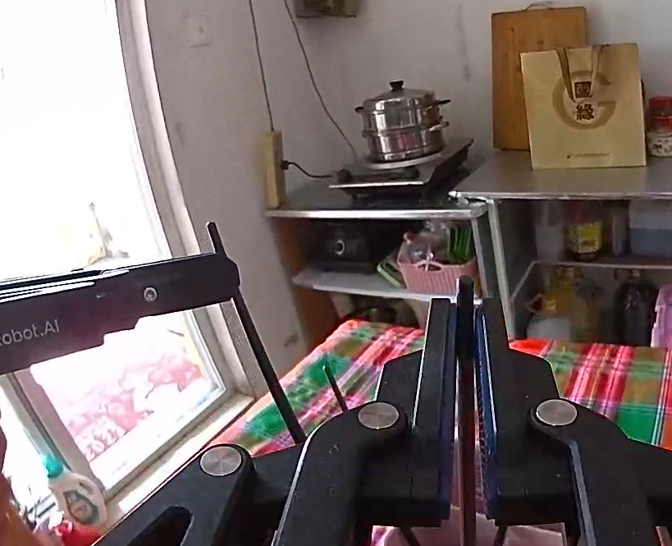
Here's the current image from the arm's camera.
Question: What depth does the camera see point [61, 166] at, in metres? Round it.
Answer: roughly 2.3 m

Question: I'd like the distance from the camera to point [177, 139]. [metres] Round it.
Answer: roughly 1.4 m

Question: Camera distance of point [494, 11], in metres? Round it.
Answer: roughly 1.4 m

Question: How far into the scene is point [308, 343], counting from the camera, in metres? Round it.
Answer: roughly 1.8 m

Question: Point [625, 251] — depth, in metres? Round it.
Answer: roughly 1.3 m

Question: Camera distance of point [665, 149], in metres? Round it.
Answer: roughly 1.1 m

